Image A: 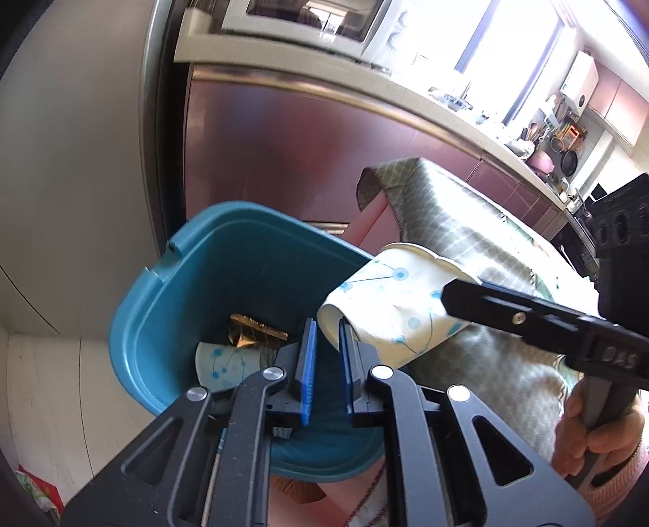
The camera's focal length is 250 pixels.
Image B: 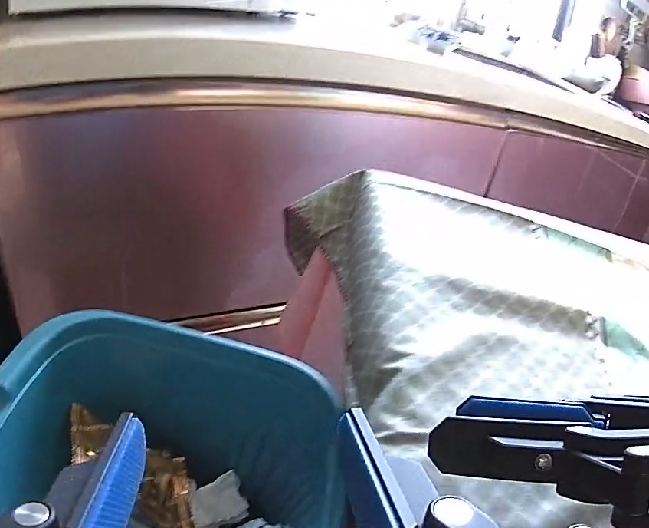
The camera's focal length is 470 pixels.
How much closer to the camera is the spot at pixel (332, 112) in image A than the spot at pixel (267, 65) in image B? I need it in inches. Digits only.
3.1

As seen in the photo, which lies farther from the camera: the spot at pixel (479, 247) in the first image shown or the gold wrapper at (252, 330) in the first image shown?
gold wrapper at (252, 330) in the first image shown

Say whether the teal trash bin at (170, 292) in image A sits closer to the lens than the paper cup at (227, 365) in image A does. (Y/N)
Y

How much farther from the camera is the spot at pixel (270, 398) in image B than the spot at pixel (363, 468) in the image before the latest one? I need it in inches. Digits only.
6.7

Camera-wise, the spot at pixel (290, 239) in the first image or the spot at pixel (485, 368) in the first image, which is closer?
spot at pixel (485, 368) in the first image

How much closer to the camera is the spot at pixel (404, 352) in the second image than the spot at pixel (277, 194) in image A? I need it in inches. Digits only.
10.7

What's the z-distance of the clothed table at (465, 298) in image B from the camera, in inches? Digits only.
11.2

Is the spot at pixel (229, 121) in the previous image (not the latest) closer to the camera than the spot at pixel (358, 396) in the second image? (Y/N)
N

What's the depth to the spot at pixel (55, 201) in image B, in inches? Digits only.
17.0

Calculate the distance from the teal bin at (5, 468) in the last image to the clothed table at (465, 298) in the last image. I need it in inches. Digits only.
11.4

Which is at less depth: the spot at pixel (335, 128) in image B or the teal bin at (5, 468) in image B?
teal bin at (5, 468) in image B

